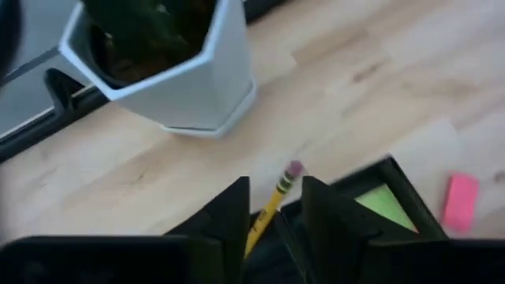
lateral gap from the gripper to the yellow pen seen at (289,176) (inches) = 0.4 right
the pink eraser seen at (463,184) L/R of the fingertips = right
the pink eraser seen at (463,184) forward separation from fingertips along the approach axis (inches) = 4.2
